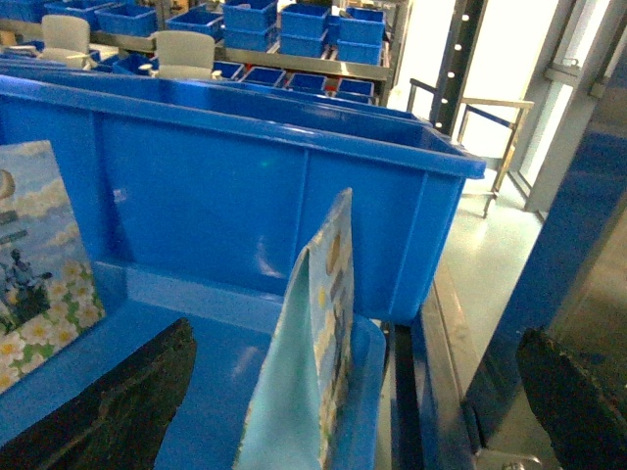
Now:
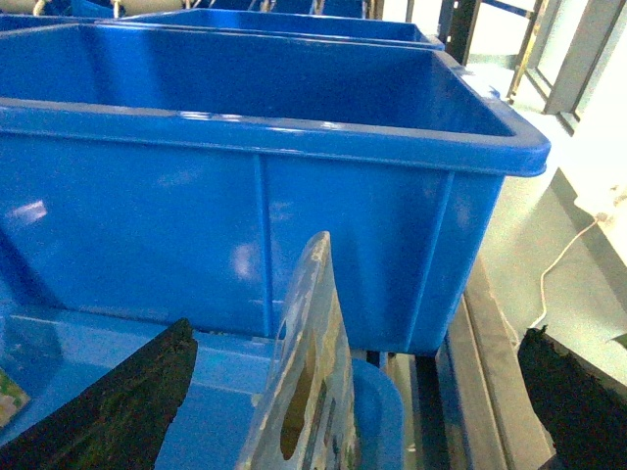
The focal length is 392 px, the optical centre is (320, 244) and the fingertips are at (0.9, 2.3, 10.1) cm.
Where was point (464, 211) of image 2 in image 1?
[434, 201]
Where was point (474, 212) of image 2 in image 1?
[441, 203]
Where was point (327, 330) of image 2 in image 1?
[347, 240]
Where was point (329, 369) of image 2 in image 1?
[344, 268]
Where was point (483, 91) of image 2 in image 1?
[453, 143]
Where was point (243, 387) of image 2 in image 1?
[263, 327]
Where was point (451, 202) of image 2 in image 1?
[425, 193]
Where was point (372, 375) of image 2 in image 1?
[364, 322]
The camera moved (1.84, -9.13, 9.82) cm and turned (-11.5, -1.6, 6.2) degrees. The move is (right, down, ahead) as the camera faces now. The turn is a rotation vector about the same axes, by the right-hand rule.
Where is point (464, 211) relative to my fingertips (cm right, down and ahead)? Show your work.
In image 1: (434, 201)
Lens distortion: small
With the camera's turn undone = (434, 201) rotated by (11.5, 1.6, -6.2) degrees = (442, 104)
Parallax in y = 104 - 211 = -107 px
Pixels from centre = 104 - 244 = -140 px
Depth = (focal length · move down - pixels from centre · move ahead) / parallax = (392 · (-9.13) - (-140) · 9.82) / (-107) = (-3578.96 - (-1374.8)) / (-107) = -2204.16 / (-107) = 20.6 cm
Right of the camera = (x - centre x) · depth / focal length = (464 - 320) · 20.6 / 392 = 7.6 cm
Down from the camera = (y - centre y) · depth / focal length = (211 - 244) · 20.6 / 392 = -1.7 cm
Offset = (right, down, depth) - fingertips = (7.6, -1.7, 20.6) - (0.9, 2.3, 10.1) = (6.7, -4.0, 10.5) cm
If I closed now, would that point be between the fingertips? no
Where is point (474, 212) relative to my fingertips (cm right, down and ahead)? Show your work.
In image 1: (441, 203)
Lens distortion: small
With the camera's turn undone = (441, 203) rotated by (11.5, 1.6, -6.2) degrees = (449, 106)
Parallax in y = 106 - 212 = -106 px
Pixels from centre = 106 - 244 = -138 px
Depth = (focal length · move down - pixels from centre · move ahead) / parallax = (392 · (-9.13) - (-138) · 9.82) / (-106) = (-3578.96 - (-1355.16)) / (-106) = -2223.8 / (-106) = 21.0 cm
Right of the camera = (x - centre x) · depth / focal length = (474 - 320) · 21.0 / 392 = 8.2 cm
Down from the camera = (y - centre y) · depth / focal length = (212 - 244) · 21.0 / 392 = -1.7 cm
Offset = (right, down, depth) - fingertips = (8.2, -1.7, 21.0) - (0.9, 2.3, 10.1) = (7.3, -4.0, 10.9) cm
If I closed now, would that point be between the fingertips? no
